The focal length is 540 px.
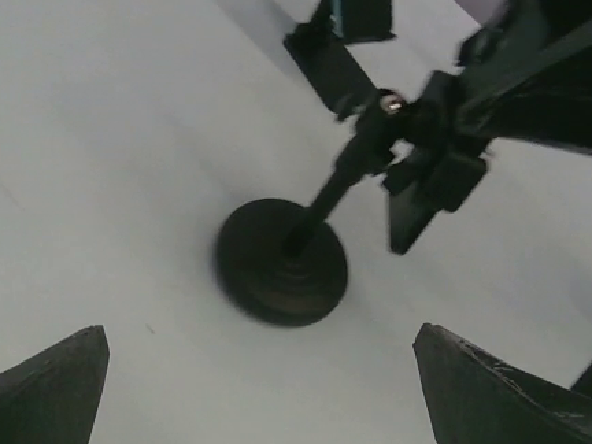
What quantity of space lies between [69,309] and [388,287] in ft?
0.858

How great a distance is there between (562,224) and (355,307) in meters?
0.288

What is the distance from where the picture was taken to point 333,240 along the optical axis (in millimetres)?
449

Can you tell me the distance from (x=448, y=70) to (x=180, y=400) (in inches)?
20.56

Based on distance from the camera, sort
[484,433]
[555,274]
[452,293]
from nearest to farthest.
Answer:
[484,433] < [452,293] < [555,274]

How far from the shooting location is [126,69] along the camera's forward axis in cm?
50.8

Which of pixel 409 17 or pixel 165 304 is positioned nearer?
pixel 165 304

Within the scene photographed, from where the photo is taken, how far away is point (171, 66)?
0.530 metres

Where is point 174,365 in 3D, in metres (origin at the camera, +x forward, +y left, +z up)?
(0.366, 0.085, -0.101)

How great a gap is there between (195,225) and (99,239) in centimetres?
7.7

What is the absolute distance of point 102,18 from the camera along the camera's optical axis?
21.07 inches

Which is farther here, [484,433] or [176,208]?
[176,208]

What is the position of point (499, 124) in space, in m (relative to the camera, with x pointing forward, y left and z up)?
(0.255, -0.093, 0.045)

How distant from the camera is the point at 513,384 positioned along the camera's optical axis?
97 mm

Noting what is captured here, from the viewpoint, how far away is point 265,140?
1.696ft

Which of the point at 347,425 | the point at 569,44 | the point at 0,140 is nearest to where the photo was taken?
the point at 569,44

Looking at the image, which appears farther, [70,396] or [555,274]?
[555,274]

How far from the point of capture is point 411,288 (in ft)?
1.561

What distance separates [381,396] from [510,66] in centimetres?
25.6

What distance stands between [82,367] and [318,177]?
0.401 meters

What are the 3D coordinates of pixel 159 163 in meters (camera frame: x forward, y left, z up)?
(0.459, 0.117, 0.050)

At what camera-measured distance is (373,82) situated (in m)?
0.621

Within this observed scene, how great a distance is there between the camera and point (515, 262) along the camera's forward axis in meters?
0.537
